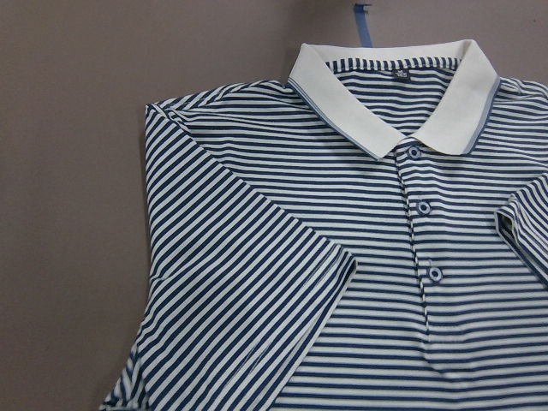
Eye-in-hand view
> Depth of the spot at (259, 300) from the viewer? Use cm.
26.4 cm
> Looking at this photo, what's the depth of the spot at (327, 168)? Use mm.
313 mm
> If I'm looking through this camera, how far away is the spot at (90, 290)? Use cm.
25.9 cm
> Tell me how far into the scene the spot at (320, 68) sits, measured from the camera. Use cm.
32.9 cm
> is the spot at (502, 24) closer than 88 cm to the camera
yes
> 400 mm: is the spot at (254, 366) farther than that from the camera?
no
